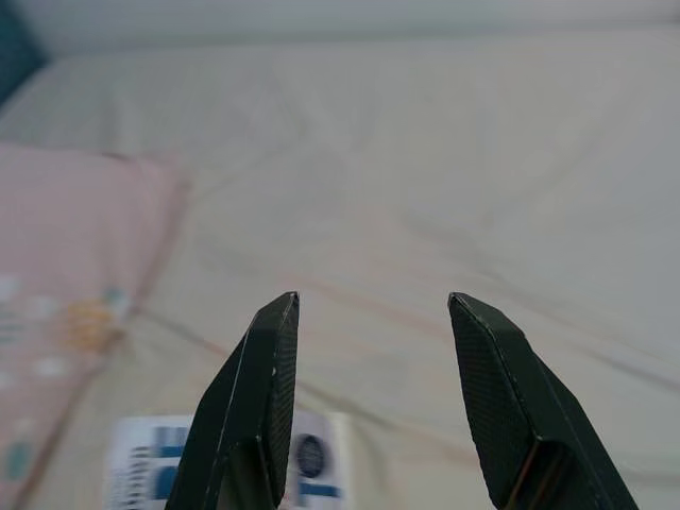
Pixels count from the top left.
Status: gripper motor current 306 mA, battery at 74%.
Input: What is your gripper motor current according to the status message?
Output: 306 mA
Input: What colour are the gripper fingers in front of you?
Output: The gripper fingers are black.
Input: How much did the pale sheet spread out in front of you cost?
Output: I can't tell what the sheet cost from a photo.
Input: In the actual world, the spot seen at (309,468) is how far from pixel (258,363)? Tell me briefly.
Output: Just about 31.1 cm.
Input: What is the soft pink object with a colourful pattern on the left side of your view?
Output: It looks like a pillow or cushion.
